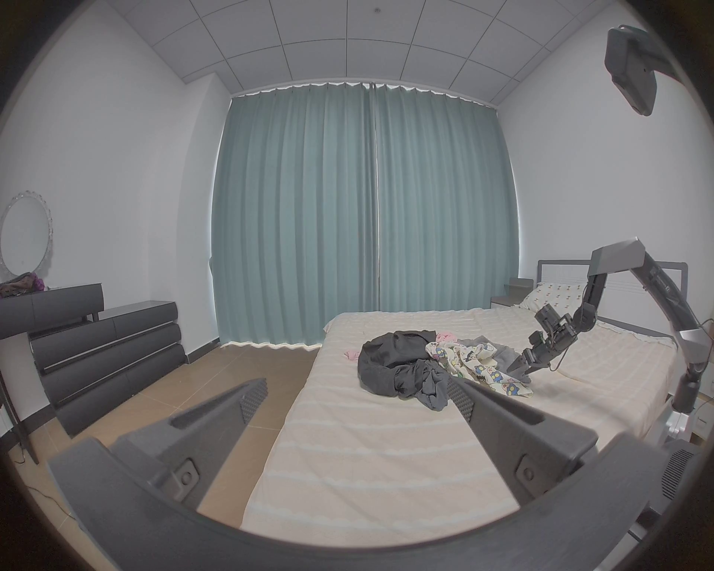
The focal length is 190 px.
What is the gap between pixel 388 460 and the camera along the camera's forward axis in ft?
0.93

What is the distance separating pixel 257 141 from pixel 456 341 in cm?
241.9

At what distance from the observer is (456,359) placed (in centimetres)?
56.6

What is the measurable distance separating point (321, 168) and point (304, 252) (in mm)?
828

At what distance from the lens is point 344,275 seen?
1777 mm

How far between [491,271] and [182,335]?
3.07 meters

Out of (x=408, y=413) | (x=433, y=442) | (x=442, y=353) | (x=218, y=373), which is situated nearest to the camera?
(x=433, y=442)

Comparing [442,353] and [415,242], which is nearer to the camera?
[442,353]

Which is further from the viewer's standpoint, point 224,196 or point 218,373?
point 224,196

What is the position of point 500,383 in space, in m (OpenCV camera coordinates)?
(0.433, 0.294, 0.451)

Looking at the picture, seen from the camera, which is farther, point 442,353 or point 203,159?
point 203,159

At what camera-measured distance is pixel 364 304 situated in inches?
70.07

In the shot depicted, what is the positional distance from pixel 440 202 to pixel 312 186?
1251mm

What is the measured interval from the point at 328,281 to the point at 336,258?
0.744 ft

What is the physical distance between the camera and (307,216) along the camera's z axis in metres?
1.71

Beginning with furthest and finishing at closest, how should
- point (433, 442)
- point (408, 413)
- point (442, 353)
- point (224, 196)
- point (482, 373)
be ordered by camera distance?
1. point (224, 196)
2. point (442, 353)
3. point (482, 373)
4. point (408, 413)
5. point (433, 442)

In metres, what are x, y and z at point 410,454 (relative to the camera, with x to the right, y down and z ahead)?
(0.108, 0.332, 0.293)

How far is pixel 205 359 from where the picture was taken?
1416mm

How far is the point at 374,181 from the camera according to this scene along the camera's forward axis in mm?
1665

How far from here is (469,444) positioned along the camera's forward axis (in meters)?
0.29

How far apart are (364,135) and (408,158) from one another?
49.5cm

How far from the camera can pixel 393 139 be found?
1.63 m

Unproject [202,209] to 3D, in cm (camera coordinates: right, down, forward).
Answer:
(-147.3, -72.5, 148.0)
